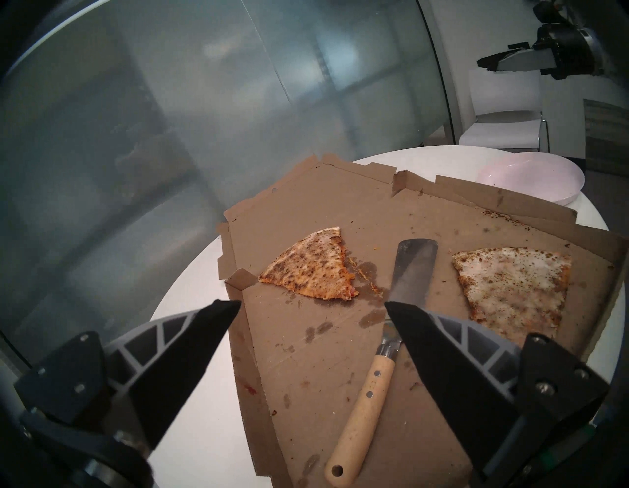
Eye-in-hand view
Query: The spot at pixel (191, 297) and the spot at pixel (538, 287): which one is nearer to the camera?
Result: The spot at pixel (538, 287) is in front.
Query: I want the one farther from the camera, the spot at pixel (352, 225) or the spot at pixel (192, 103).
Result: The spot at pixel (192, 103) is deeper.
Query: Between the spot at pixel (241, 88) and the spot at pixel (472, 280), which is nearer the lens?
Result: The spot at pixel (472, 280) is nearer.
Query: Are the camera and the spot at pixel (165, 456) less than 100 millimeters apart?
Result: Nope
Query: Please determine how far apart the spot at pixel (191, 297) and the spot at pixel (165, 456) are. Roughly is fine.
Result: About 335 millimeters.
Query: I'm wondering how far the spot at pixel (352, 225) is from the spot at pixel (241, 88). Roughly is fine.
Result: About 709 millimeters apart.
